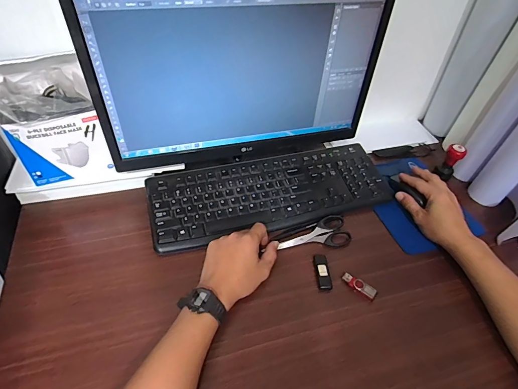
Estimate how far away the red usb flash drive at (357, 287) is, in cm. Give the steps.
Opposite edges: (342, 275), (375, 296)
True size ≈ 5.9 cm
Size in the image = √((375 - 342)² + (296 - 275)²) = 39 px
Focal length ≈ 320 px
Depth = focal length × true size / size in the image = 320 × 5.9 / 39 = 48.4 cm
